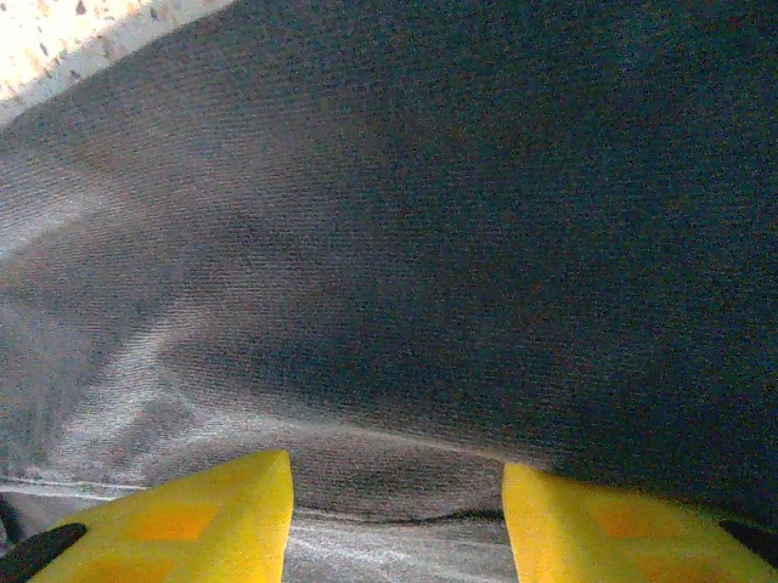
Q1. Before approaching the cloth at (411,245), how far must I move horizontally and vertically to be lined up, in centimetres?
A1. right 0, up 4

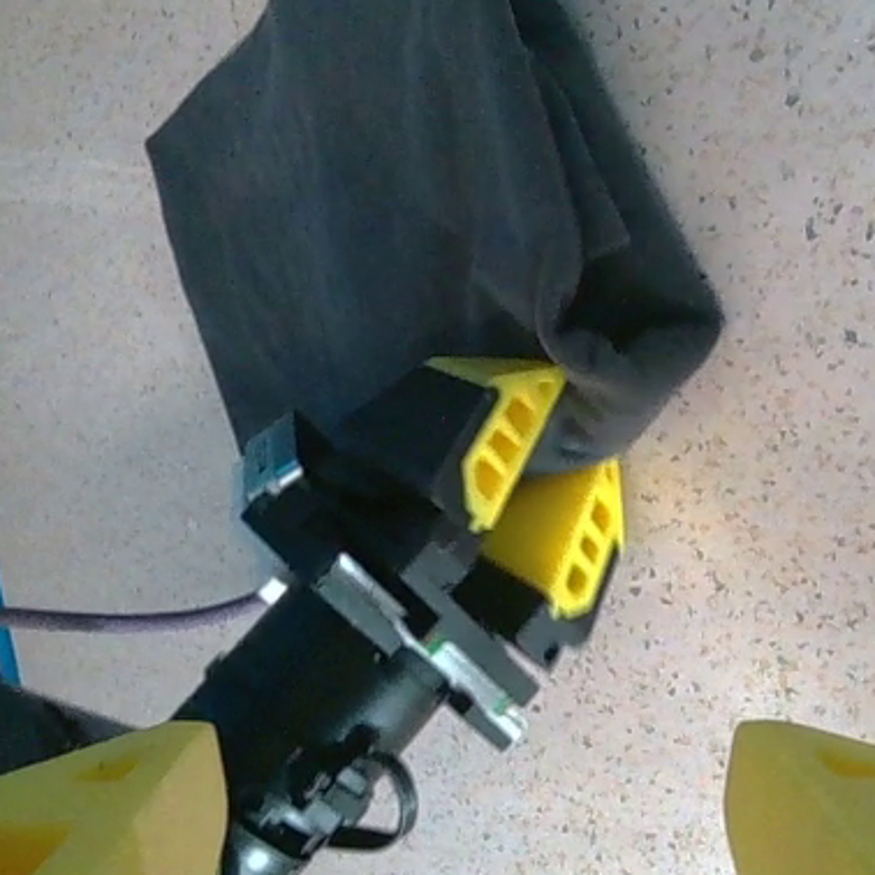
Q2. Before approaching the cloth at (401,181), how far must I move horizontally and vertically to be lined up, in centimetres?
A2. left 2, up 1

